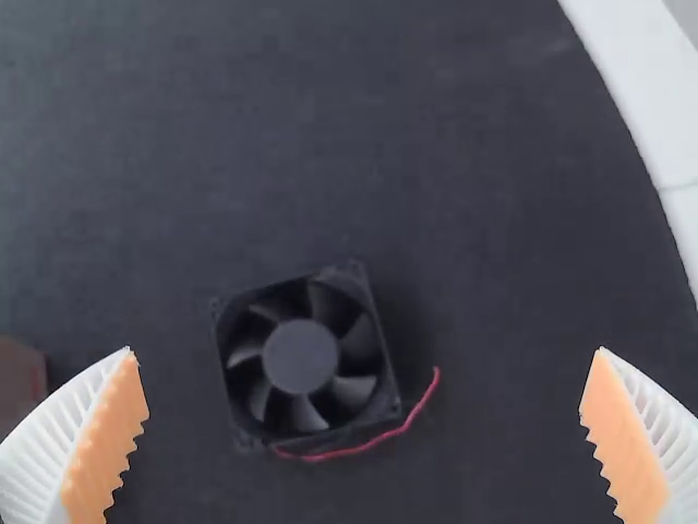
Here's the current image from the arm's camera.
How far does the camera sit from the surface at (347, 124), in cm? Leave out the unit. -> 41
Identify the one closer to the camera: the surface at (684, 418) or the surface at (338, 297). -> surface at (684, 418)
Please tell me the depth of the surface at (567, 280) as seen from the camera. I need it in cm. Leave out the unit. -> 35
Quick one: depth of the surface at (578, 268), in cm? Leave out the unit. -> 36
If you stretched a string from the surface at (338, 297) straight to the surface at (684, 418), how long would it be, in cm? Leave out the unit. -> 25
